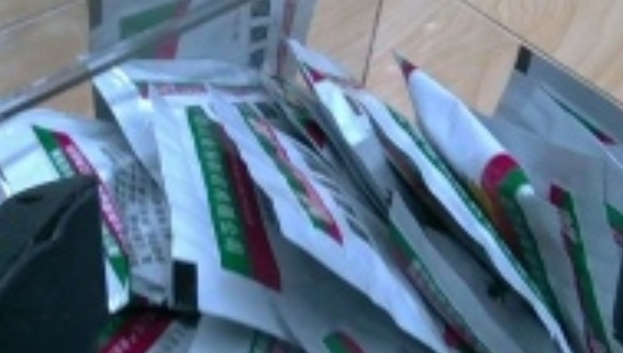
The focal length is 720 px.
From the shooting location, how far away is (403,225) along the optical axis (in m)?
0.14

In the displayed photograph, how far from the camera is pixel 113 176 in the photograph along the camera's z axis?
15.9 centimetres

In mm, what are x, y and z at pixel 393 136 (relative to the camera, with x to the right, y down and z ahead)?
(16, -8, 140)

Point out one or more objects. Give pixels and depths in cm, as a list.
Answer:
- sachets [337,262]: 12.4 cm

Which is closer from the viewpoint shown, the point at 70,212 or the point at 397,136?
the point at 70,212

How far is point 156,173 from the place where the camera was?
166 mm

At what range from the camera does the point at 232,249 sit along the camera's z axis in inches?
5.11

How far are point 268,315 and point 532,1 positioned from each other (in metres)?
0.31

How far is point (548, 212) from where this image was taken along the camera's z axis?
5.61 inches

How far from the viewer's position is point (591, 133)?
6.35 inches

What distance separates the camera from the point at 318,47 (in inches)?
8.35

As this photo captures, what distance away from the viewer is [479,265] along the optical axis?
140 millimetres

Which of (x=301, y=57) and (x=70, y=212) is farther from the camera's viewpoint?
(x=301, y=57)

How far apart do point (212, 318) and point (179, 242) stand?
0.01 metres

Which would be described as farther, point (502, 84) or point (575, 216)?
point (502, 84)

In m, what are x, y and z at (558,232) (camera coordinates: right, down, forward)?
(0.050, 0.011, 0.145)

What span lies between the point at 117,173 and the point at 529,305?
92 millimetres

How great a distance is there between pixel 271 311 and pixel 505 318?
0.04 meters
